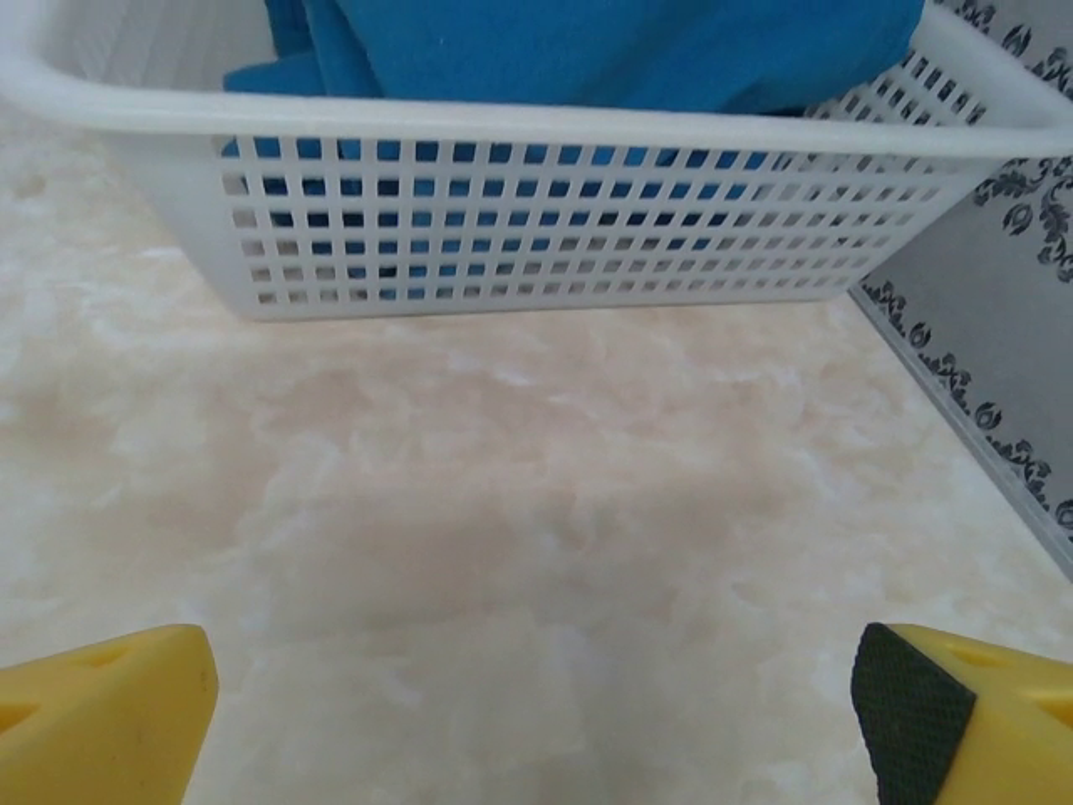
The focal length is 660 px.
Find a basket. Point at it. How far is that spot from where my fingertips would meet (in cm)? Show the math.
Where the fingertips would meet: at (541, 658), depth ≈ 9.3 cm
Basket: at (314, 208), depth ≈ 19.9 cm
Ahead = object depth - fingertip depth = 19.9 - 9.3 = 10.6 cm
Right of the fingertips ≈ -6.8 cm
Down from the fingertips ≈ -9.6 cm
Straight-line distance = √(ahead² + right² + down²) = √(10.6² + (-6.8)² + (-9.6)²) = 15.8 cm
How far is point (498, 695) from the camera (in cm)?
18.0
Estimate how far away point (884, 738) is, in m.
0.088
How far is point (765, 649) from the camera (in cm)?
20.0
